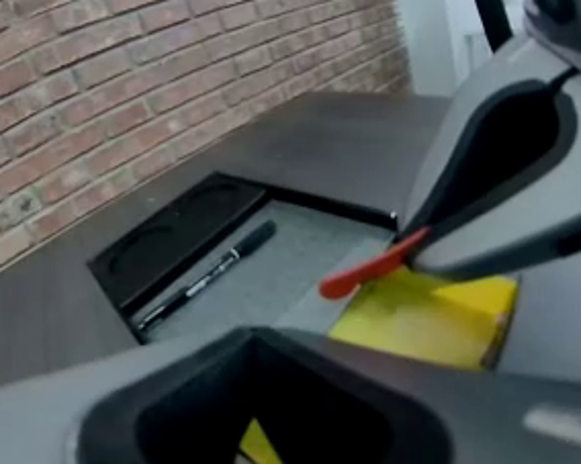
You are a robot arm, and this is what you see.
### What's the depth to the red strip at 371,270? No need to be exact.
Looks like 6 inches.

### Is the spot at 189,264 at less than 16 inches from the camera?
Yes.

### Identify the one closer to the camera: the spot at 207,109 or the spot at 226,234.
The spot at 226,234 is closest.

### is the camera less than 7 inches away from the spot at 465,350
No.

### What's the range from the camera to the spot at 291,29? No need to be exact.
The camera is 28 inches from the spot at 291,29.

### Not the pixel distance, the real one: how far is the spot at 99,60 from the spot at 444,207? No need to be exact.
I'd say 25 inches.

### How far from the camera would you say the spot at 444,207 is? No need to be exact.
It's 5 inches away.

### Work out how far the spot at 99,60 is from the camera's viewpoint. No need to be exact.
The spot at 99,60 sits about 18 inches away.

